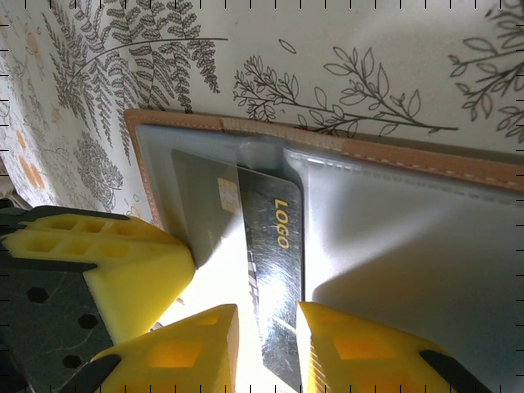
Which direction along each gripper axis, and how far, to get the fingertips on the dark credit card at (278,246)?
Travel 3 mm to the right, 19 mm up and 9 mm forward.
